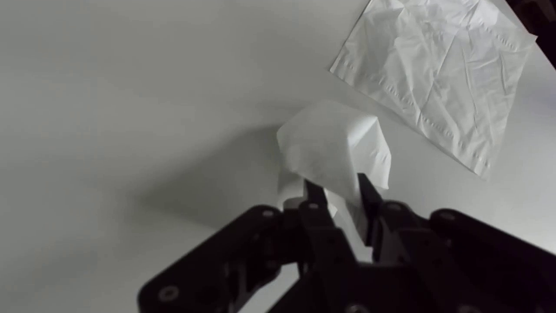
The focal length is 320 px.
Query: So how far away from us is the point at (134, 52) in this picture, in centimeters? Leave out the unit.
Result: 26.5
Query: the depth at the point at (147, 121), in centimeters? Leave out the unit.
Result: 25.6
Query: What distance is the point at (21, 173) from the camera at, in centimeters? Leave out the unit.
Result: 22.5
Query: How far is the point at (332, 18) from where the picture was taken, in centimeters? Leave out the unit.
Result: 33.0
